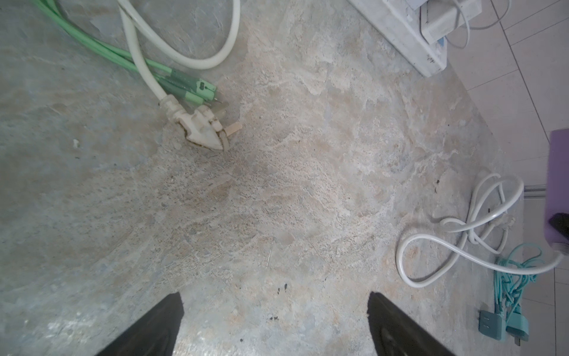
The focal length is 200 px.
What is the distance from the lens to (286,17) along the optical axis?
0.694 ft

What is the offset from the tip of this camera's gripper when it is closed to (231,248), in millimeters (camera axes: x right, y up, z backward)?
(-35, 5, -73)

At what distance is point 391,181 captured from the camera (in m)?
0.28

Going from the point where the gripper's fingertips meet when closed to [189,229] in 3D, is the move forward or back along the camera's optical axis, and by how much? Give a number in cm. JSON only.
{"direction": "forward", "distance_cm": 5.8}

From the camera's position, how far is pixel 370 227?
0.26 m

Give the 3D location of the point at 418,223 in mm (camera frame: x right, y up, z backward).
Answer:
(224, -49, -310)

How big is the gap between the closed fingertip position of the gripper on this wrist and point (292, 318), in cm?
11.7

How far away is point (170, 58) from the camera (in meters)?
0.15

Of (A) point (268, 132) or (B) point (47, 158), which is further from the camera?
(A) point (268, 132)

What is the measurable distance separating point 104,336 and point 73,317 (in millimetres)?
21

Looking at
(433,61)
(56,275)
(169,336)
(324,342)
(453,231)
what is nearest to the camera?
(169,336)

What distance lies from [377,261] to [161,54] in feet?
0.99

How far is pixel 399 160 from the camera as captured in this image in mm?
298

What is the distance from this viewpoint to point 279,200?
0.629 ft

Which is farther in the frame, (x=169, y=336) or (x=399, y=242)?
(x=399, y=242)

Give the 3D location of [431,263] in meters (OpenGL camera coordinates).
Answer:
(0.256, -0.112, -0.323)

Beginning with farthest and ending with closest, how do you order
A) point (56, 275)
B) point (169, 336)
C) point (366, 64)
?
point (366, 64) → point (56, 275) → point (169, 336)

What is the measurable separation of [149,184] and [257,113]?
0.351 feet

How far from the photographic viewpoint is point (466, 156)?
0.42m

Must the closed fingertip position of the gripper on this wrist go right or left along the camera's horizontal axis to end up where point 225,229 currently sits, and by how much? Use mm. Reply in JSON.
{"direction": "left", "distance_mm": 40}

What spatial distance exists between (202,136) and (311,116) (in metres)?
0.13

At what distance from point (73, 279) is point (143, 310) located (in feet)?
0.14

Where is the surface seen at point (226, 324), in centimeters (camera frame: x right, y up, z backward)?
(-3.9, -10.2, -16.1)

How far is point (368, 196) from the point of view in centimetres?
25.6

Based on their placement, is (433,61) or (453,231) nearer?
(433,61)

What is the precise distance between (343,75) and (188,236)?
9.71 inches

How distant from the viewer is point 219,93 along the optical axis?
0.559ft
